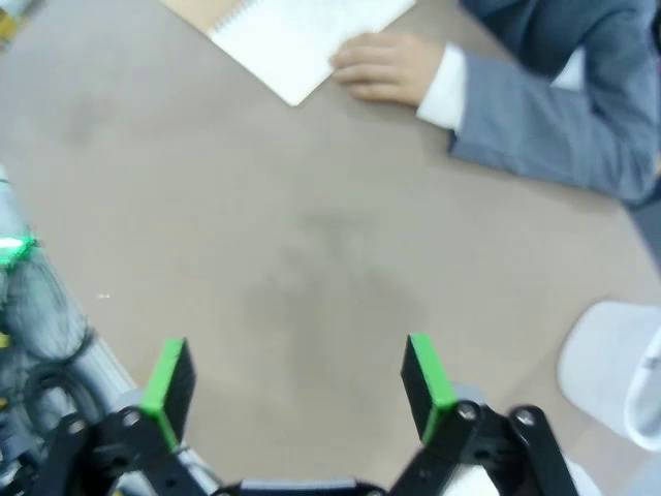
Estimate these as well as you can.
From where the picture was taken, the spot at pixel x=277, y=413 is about 38.0 centimetres away.
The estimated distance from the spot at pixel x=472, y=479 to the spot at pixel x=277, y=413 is 24.3 centimetres.
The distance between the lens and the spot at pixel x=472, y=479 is 36.4 centimetres.
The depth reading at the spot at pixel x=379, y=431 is 37.7 centimetres.
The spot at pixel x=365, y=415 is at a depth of 37.7 centimetres.
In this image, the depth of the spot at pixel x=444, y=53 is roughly 32.4 centimetres.
